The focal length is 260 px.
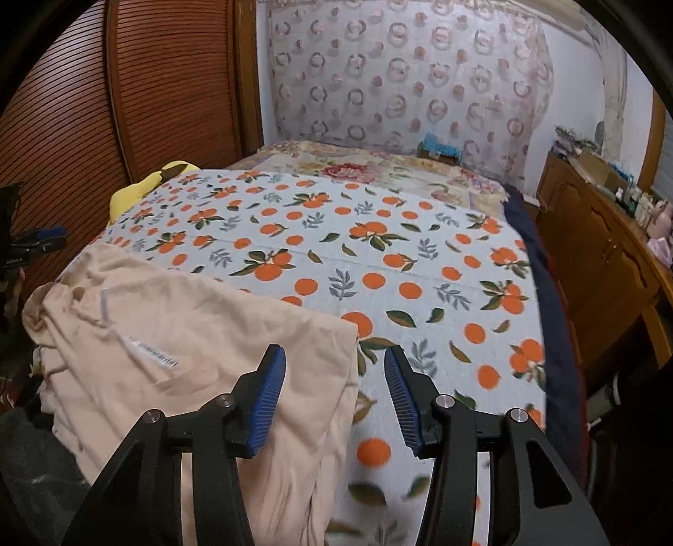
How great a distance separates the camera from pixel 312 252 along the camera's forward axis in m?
0.241

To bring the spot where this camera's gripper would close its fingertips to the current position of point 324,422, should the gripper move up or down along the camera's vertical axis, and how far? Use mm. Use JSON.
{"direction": "down", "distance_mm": 39}

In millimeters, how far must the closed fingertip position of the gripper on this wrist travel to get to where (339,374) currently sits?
28

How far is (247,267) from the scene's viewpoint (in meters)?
0.228

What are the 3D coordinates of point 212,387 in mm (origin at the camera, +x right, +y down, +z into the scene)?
(-79, 63, 143)

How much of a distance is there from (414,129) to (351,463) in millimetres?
2017

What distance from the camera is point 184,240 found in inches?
10.22

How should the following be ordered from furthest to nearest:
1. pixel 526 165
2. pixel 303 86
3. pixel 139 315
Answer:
1. pixel 303 86
2. pixel 526 165
3. pixel 139 315

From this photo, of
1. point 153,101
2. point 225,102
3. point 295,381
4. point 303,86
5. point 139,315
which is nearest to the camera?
point 295,381

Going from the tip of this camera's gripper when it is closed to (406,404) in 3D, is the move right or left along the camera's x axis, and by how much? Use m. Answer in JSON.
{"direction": "right", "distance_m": 0.023}

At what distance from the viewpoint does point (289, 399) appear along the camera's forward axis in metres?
0.140

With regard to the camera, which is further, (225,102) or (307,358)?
(225,102)

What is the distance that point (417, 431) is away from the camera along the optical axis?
68 millimetres

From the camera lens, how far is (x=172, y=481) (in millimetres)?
48

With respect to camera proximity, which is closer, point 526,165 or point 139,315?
point 139,315

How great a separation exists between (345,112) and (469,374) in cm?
207.1

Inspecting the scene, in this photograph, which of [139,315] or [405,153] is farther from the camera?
[405,153]

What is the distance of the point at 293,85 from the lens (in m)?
1.631

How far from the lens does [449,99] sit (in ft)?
4.452

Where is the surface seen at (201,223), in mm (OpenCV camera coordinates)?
(-165, -76, 281)

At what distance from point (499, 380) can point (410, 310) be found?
9.0 cm

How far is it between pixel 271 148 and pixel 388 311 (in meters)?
1.342

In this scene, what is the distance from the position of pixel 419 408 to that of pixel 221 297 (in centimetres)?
17.2

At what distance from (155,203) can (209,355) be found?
1.060ft

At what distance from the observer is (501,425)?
6.5 centimetres

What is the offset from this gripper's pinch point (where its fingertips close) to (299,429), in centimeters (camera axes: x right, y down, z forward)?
(-2.2, 4.2, -0.2)

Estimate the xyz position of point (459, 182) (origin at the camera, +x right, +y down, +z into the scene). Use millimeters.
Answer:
(551, -470, 1033)
